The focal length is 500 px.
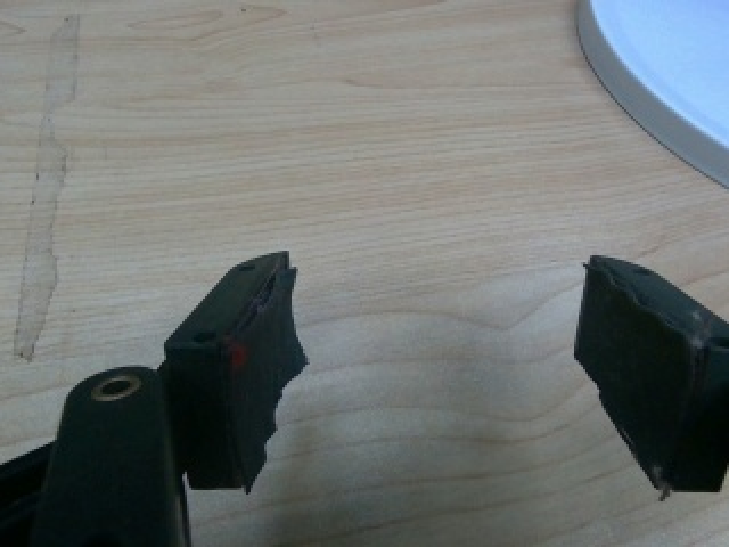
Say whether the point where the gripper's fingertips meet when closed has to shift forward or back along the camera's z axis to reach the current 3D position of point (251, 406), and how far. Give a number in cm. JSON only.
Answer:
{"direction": "back", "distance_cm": 3.6}

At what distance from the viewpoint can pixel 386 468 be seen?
4.49 inches

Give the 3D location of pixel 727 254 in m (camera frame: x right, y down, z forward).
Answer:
(0.114, -0.006, 0.148)

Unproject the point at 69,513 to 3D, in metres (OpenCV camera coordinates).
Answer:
(-0.028, 0.023, 0.048)

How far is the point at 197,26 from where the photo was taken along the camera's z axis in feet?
0.67

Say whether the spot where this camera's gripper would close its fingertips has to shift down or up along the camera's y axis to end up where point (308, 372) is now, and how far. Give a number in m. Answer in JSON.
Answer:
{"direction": "down", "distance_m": 0.023}

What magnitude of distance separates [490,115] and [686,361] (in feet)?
0.44

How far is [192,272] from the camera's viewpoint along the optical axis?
142mm

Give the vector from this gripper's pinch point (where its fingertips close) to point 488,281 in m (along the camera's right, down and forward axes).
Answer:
(0.020, 0.000, 0.031)

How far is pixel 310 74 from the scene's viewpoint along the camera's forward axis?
0.624 feet

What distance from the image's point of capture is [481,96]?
18.5 centimetres

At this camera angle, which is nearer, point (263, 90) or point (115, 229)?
point (115, 229)

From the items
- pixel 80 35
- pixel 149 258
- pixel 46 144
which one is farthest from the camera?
pixel 80 35

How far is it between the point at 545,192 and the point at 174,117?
13.0cm

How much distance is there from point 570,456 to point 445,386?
0.03 m

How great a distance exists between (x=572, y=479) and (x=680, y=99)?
140 mm

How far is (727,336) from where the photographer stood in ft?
0.22

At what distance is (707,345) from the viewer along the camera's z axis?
66 millimetres

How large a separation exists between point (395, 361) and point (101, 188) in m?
0.11

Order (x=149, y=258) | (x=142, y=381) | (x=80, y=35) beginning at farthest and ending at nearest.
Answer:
(x=80, y=35)
(x=149, y=258)
(x=142, y=381)

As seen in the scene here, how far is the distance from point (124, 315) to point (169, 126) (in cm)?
7.3

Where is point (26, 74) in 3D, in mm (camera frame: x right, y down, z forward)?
(-123, -73, 187)

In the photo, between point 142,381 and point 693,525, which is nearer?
point 142,381

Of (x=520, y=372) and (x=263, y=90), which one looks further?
(x=263, y=90)

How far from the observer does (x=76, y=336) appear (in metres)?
0.13

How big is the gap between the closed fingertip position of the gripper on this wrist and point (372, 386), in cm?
3.3

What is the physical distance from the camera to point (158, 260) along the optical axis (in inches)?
5.67
